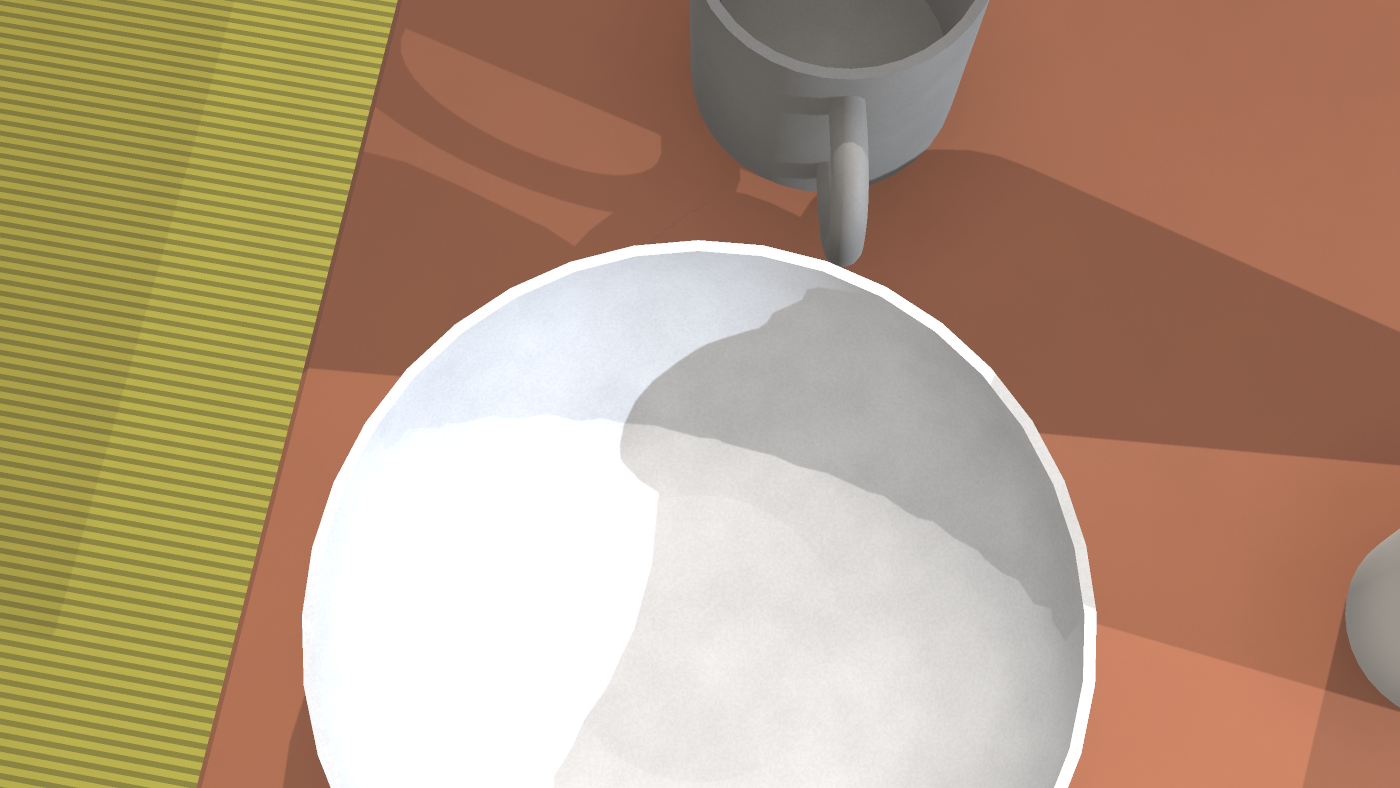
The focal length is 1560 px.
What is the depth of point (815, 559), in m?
0.437
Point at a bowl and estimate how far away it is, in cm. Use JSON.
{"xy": [699, 547], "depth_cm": 43.8}
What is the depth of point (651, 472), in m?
0.442
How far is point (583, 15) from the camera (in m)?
0.484
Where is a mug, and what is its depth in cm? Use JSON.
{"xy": [806, 100], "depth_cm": 41.0}
